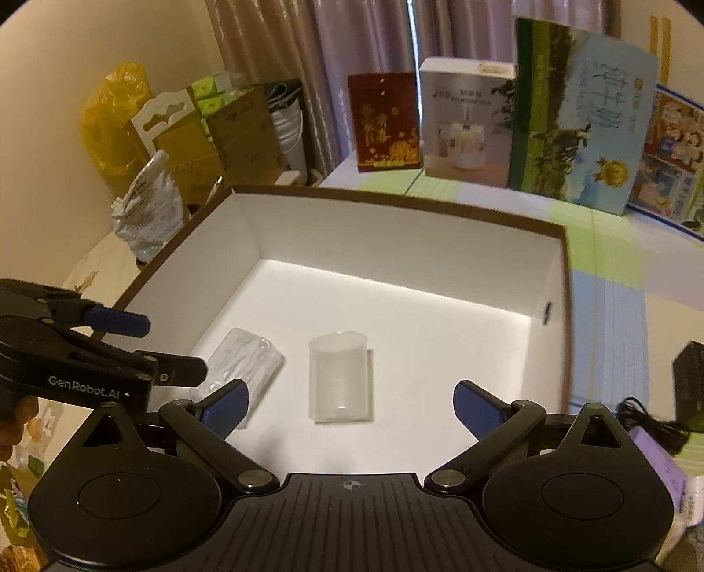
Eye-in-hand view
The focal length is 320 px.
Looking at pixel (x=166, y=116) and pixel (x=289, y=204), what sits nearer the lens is pixel (x=289, y=204).
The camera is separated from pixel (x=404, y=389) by 0.281 metres.
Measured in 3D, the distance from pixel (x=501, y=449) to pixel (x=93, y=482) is 0.088 metres.
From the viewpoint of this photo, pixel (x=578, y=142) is 0.331 metres away.
